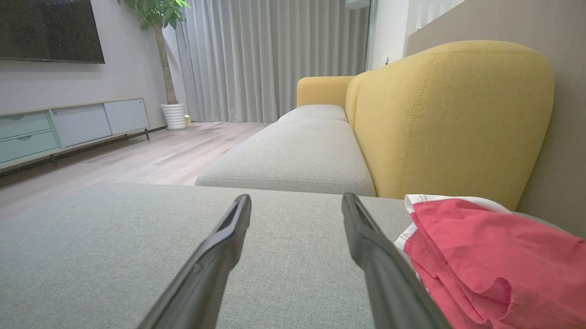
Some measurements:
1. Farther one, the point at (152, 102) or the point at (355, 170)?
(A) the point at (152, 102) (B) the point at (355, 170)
A
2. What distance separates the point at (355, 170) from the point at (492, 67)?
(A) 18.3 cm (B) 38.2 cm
B
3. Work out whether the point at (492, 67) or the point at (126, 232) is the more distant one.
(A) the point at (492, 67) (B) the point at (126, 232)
A
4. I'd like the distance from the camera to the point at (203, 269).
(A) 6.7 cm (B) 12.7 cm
A
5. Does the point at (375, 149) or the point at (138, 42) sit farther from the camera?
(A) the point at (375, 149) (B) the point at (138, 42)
B
